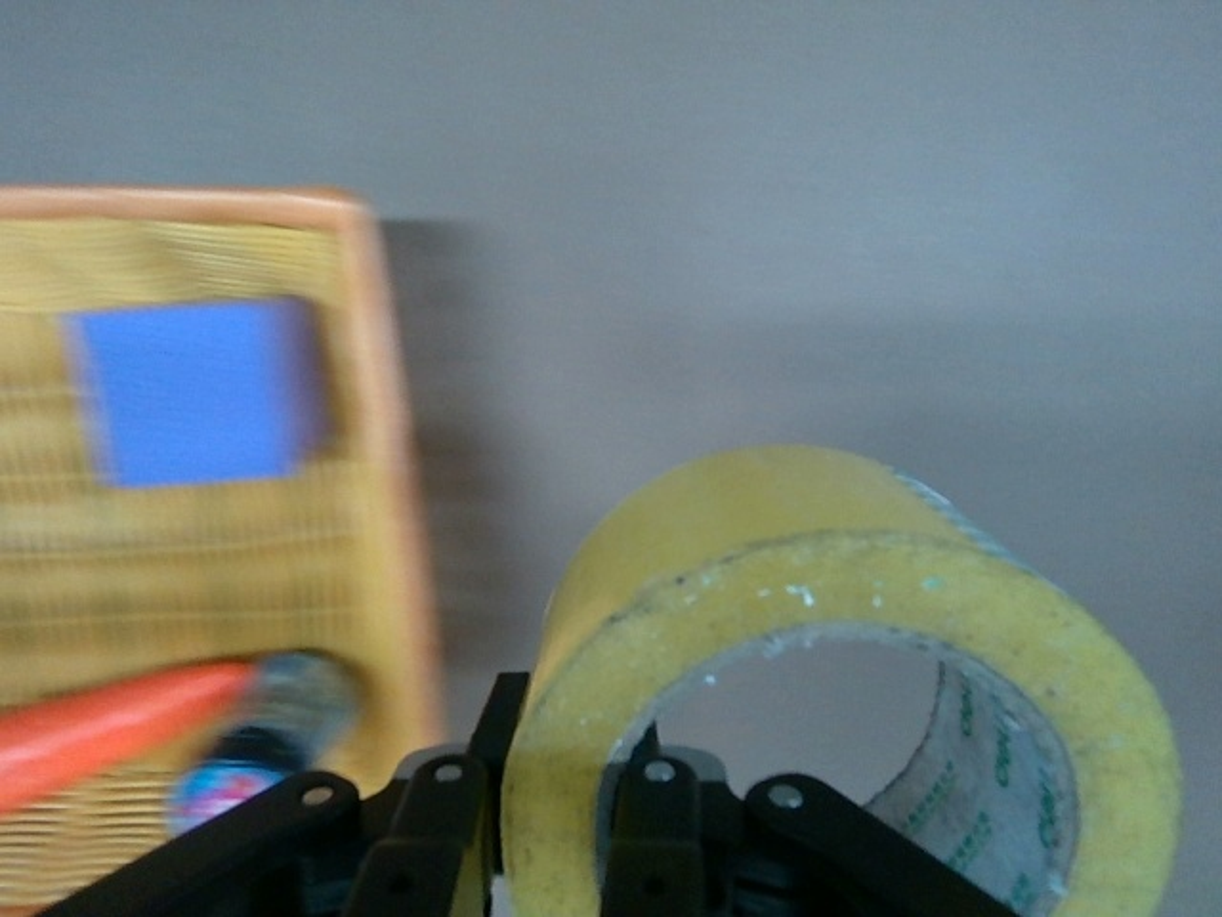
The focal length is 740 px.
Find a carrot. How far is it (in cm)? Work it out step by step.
Location: (115, 736)
Endpoints: (103, 687), (134, 757)
Size in pixels = sqrt((134 - 103)^2 + (757 - 687)^2) = 77 px
Real size ≈ 3.3 cm
Depth = focal length * real size / size in pixels = 740 * 3.3 / 77 = 31.7 cm
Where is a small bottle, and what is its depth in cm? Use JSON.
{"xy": [268, 736], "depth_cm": 27.4}
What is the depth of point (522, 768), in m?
0.11
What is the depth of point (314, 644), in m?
0.34
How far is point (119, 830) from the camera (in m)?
0.32
